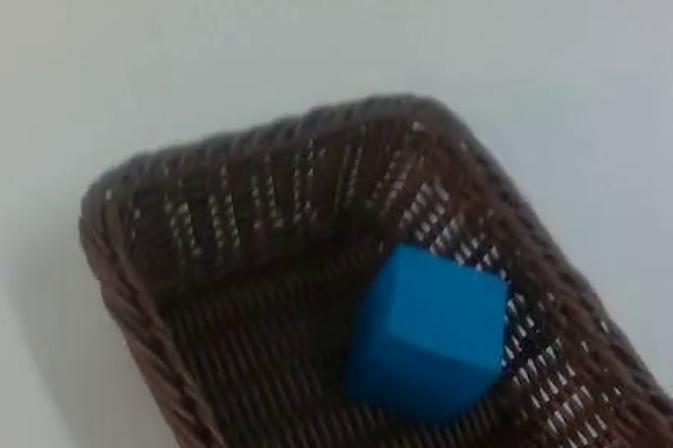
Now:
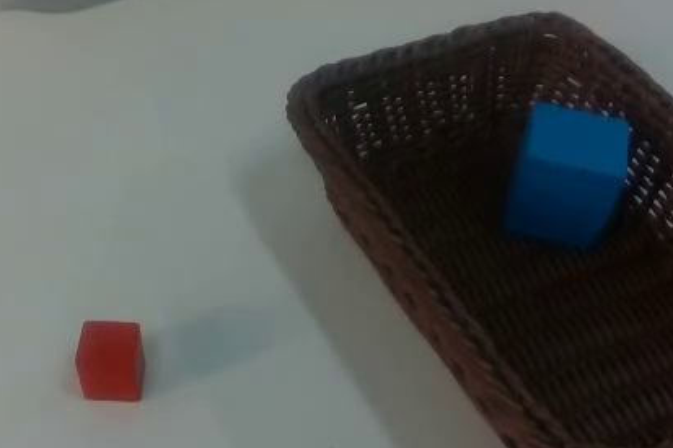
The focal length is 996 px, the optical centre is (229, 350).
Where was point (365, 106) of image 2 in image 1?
[186, 209]
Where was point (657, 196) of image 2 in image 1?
[525, 365]
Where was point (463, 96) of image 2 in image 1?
[307, 194]
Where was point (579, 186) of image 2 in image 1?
[444, 373]
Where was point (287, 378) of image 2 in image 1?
out of view
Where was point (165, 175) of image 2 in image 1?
out of view
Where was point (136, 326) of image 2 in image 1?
out of view
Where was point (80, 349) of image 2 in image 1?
out of view
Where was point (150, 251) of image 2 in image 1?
out of view
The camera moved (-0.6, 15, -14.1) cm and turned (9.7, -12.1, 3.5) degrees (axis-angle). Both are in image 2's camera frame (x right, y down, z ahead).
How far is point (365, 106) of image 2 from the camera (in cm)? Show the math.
In image 1: (186, 209)
Lens distortion: small
With the camera's turn undone = (186, 209) rotated by (-9.7, 12.1, -3.5) degrees = (394, 375)
Parallax in y = 375 - 106 = 269 px
Pixels from centre = 375 - 350 = 25 px
Depth = (focal length * move down - pixels from centre * move ahead) / parallax = (996 * 15 - 25 * (-14.1)) / 269 = (14940 - (-352.5)) / 269 = 15292.5 / 269 = 56.8 cm
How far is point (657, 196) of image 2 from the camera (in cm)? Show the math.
In image 1: (525, 365)
Lens distortion: small
With the camera's turn undone = (525, 365) rotated by (-9.7, 12.1, -3.5) degrees = (787, 518)
Parallax in y = 518 - 196 = 322 px
Pixels from centre = 518 - 350 = 168 px
Depth = (focal length * move down - pixels from centre * move ahead) / parallax = (996 * 15 - 168 * (-14.1)) / 322 = (14940 - (-2368.8)) / 322 = 17308.8 / 322 = 53.8 cm
